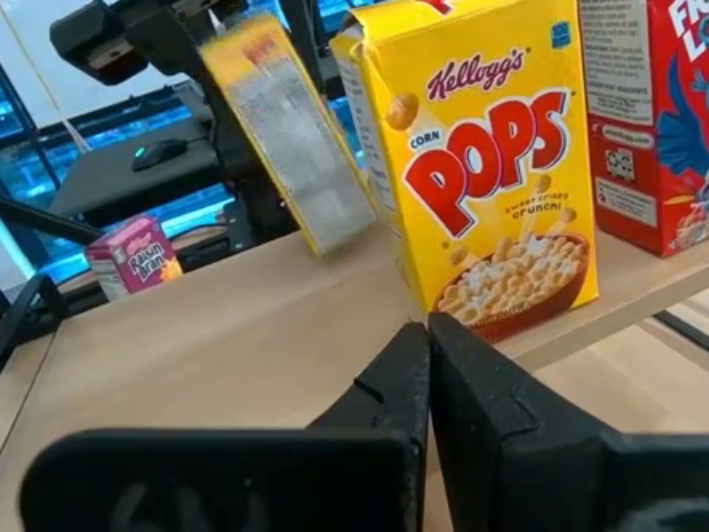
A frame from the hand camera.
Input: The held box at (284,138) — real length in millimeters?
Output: 123 mm
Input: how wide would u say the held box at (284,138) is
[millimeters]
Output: 41 mm
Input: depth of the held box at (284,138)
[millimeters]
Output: 263 mm
